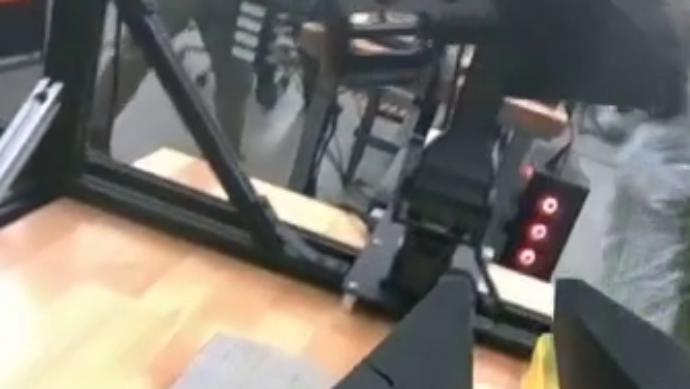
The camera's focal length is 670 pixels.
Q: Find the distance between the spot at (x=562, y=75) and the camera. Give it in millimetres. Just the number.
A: 187
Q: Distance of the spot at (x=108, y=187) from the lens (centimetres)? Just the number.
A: 69.4
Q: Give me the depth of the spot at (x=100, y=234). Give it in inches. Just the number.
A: 25.4
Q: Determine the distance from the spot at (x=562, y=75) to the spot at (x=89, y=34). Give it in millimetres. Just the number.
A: 537
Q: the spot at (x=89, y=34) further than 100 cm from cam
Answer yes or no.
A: No
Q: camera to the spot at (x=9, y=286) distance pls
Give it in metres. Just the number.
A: 0.545
